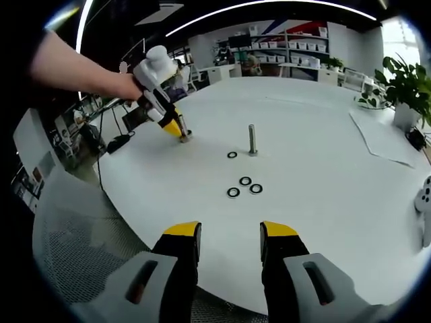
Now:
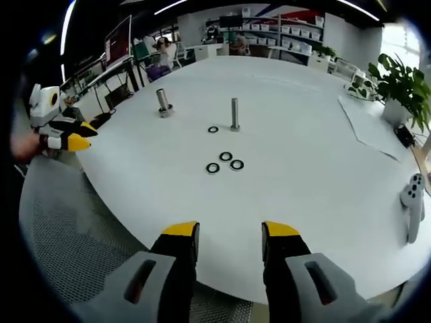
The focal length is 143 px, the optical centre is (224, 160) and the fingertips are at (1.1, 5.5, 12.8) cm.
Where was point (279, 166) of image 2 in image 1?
[295, 187]
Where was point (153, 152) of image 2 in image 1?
[174, 177]
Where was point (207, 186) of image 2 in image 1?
[227, 210]
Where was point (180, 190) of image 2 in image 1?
[201, 213]
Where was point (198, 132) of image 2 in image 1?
[217, 158]
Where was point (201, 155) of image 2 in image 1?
[221, 180]
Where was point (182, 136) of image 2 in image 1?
[203, 162]
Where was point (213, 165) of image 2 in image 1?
[233, 190]
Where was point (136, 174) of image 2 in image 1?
[158, 198]
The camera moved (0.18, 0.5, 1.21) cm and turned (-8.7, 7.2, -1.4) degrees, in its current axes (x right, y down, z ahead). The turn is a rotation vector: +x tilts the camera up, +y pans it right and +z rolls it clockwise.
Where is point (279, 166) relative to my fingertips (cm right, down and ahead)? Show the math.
Same point in image 1: (295, 187)
Lens distortion: small
With the camera's turn undone = (295, 187) rotated by (8.7, -7.2, 1.4) degrees = (272, 166)
Disparity in x = 272 - 279 = -7 px, too small to triangulate
Depth: about 19.4 cm
Right of the camera: about 7.8 cm
Down from the camera: about 0.8 cm
Offset = (right, down, depth) - fingertips = (7.8, 0.8, 19.4) - (1.1, 5.5, 12.8) = (6.7, -4.7, 6.6) cm
Between the fingers? no
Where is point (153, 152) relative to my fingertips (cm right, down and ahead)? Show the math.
Same point in image 1: (174, 177)
Lens distortion: small
With the camera's turn undone = (174, 177) rotated by (8.7, -7.2, 1.4) degrees = (153, 154)
Disparity in y = 154 - 152 = 2 px, too small to triangulate
Depth: about 23.4 cm
Right of the camera: about -12.8 cm
Down from the camera: about -1.5 cm
Offset = (right, down, depth) - fingertips = (-12.8, -1.5, 23.4) - (1.1, 5.5, 12.8) = (-13.9, -7.0, 10.6) cm
Between the fingers? no
